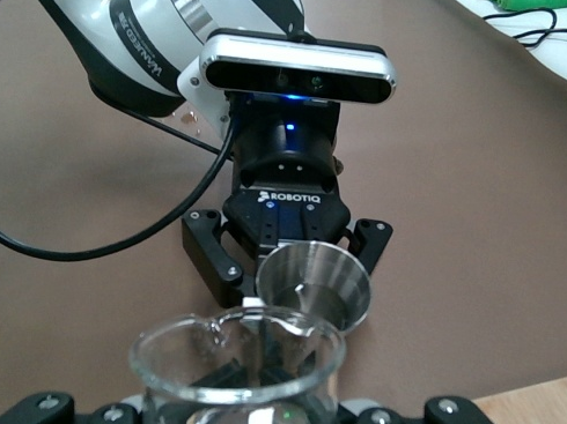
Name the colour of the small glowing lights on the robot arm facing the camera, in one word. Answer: Blue
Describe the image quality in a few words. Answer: Slightly soft and grainy, but clear enough
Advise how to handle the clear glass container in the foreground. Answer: Grip gently and keep it upright
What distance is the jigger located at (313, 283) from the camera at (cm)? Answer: 22.4
